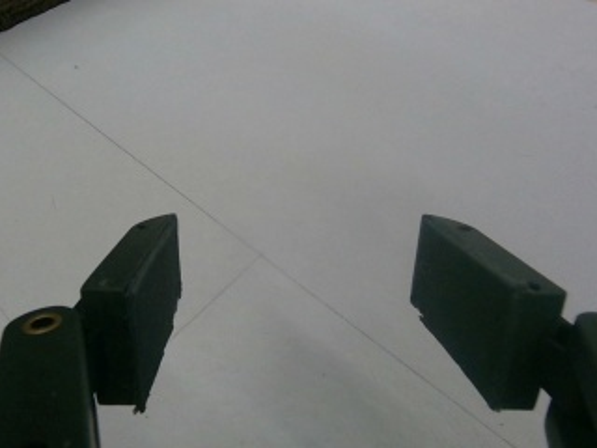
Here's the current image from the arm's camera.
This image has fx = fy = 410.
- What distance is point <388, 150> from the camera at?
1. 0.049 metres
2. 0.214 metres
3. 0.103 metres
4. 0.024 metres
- 2. 0.214 metres
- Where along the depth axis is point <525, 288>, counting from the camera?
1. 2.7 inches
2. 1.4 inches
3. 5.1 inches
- 1. 2.7 inches
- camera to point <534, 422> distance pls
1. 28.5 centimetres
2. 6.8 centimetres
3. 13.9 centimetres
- 3. 13.9 centimetres
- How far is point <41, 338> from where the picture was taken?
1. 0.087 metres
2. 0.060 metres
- 2. 0.060 metres
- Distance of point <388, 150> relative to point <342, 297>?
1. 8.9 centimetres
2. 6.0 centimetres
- 1. 8.9 centimetres
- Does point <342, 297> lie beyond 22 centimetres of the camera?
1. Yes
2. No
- 2. No
